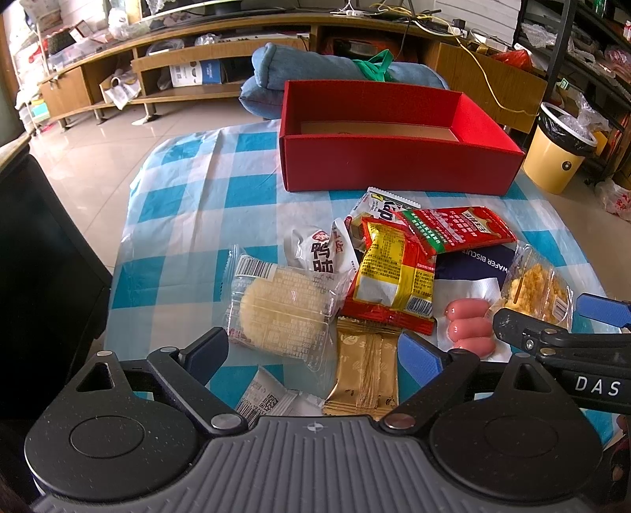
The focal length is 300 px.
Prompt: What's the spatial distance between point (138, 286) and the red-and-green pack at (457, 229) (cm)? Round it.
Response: Somewhere around 30 cm.

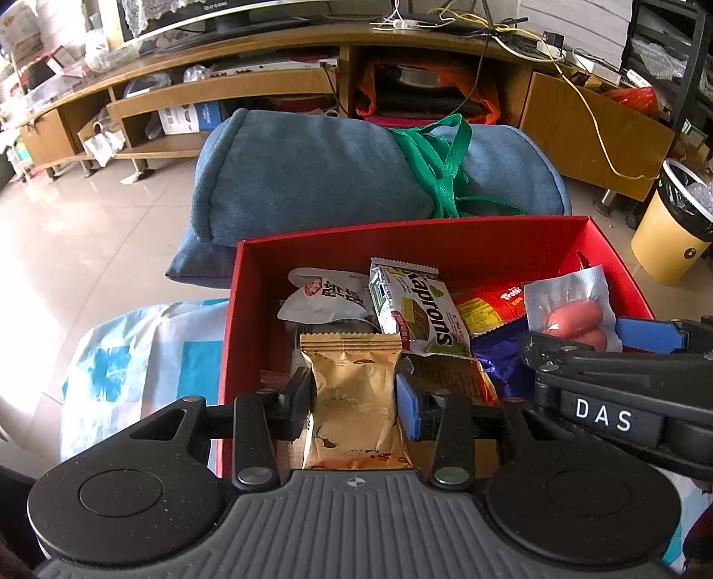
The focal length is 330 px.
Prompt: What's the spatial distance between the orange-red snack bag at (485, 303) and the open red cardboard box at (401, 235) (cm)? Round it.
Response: Somewhere around 8 cm.

